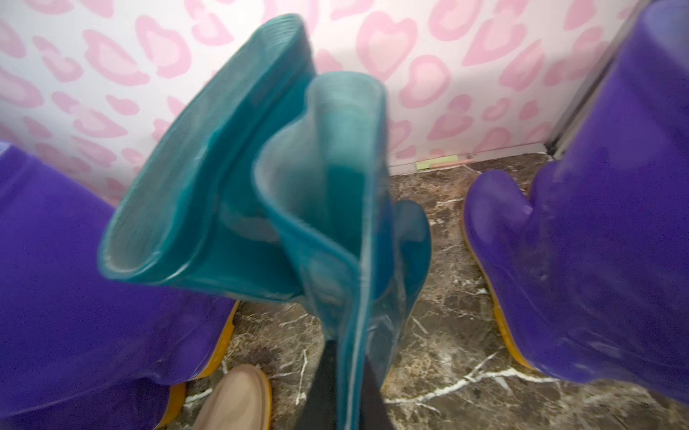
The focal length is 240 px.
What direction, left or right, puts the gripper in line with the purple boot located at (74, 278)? Left
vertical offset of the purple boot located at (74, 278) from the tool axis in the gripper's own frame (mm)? Down 29 mm
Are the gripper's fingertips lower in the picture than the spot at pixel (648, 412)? No
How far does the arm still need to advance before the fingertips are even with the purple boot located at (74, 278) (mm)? Around 74 mm
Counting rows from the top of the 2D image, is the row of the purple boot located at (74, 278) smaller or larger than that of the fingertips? Smaller
